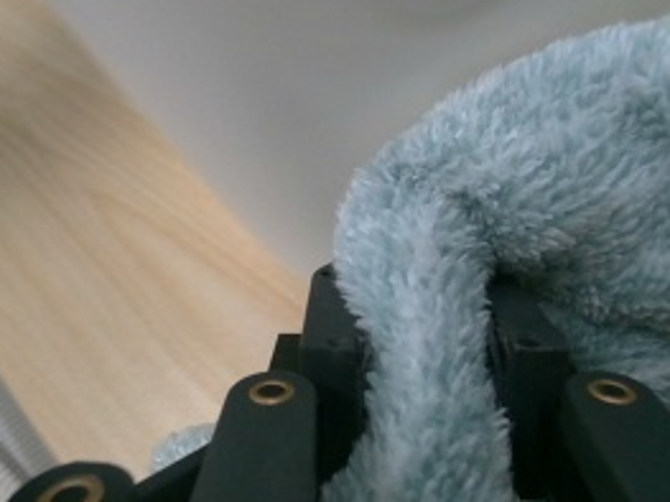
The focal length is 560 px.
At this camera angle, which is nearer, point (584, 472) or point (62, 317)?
point (584, 472)

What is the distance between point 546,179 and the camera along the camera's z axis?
80mm

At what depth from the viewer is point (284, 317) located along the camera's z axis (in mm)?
167

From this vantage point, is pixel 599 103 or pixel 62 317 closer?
pixel 599 103

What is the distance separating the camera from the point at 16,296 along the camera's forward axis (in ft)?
0.687

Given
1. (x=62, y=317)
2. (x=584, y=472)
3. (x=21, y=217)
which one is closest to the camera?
(x=584, y=472)

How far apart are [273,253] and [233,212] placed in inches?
1.03

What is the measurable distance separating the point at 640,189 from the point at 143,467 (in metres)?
0.142

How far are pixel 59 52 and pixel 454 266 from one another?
29.1 cm

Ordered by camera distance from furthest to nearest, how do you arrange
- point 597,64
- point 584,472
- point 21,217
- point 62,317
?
point 21,217 → point 62,317 → point 597,64 → point 584,472

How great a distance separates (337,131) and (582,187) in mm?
133

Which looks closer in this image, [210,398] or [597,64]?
[597,64]

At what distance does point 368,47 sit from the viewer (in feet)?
0.715

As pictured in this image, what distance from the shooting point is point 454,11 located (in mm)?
212

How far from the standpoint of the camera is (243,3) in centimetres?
25.5

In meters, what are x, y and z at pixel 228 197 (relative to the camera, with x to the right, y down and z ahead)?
(-0.038, -0.019, 0.201)

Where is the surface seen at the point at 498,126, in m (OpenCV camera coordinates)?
(0.025, -0.019, 0.083)

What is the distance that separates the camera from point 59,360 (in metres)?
0.186

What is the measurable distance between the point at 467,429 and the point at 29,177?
0.782ft

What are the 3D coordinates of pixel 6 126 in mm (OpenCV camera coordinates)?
(-159, -60, 276)

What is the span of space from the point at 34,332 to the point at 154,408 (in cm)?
6.4

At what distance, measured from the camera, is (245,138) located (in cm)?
21.6

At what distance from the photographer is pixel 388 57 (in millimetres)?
213
